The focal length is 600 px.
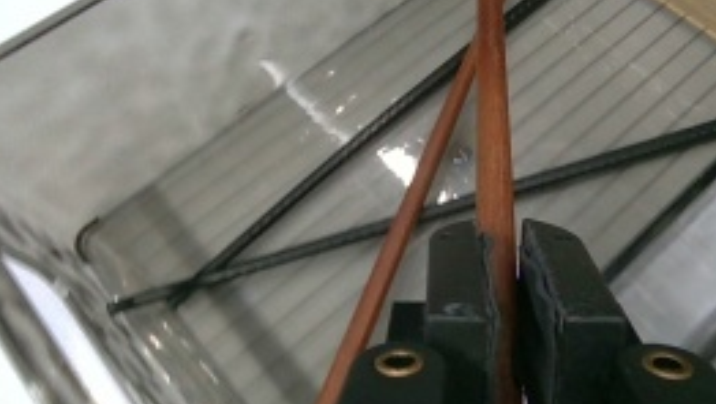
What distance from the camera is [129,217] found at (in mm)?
235

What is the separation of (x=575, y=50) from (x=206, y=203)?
15.7 cm

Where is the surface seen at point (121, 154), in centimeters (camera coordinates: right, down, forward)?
(-8.2, -1.7, 22.4)

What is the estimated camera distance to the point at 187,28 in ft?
0.680

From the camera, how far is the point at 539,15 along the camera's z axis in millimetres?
246

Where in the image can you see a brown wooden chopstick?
[490, 61]

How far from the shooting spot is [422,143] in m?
0.227

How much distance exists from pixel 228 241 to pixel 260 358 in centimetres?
4.6

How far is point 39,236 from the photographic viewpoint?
0.205 meters

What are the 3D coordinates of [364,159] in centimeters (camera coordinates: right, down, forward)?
(0.3, -1.6, 22.8)

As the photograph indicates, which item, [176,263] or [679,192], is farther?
[176,263]

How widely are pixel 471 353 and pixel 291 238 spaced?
0.154 meters

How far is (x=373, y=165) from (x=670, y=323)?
118 millimetres

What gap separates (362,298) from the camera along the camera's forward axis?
0.198 meters

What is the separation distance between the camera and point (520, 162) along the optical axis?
216mm

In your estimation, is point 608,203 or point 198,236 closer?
point 608,203

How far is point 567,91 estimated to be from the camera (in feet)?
0.743

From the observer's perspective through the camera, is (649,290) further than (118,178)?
No
